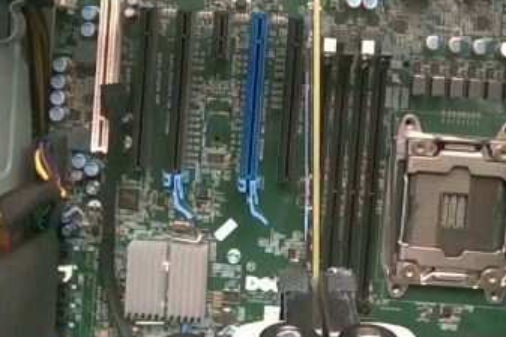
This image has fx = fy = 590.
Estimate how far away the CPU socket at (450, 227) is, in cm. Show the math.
Real size ~ 8.4 cm
Edge pixels: (447, 287), (457, 137)
Size in pixels = sqrt((457 - 447)**2 + (287 - 137)**2) = 150 px
Distance = focal length * real size / size in pixels = 590 * 8.4 / 150 = 33.0 cm
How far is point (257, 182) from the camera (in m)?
0.33
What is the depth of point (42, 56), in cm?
32.2
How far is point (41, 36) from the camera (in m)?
0.32
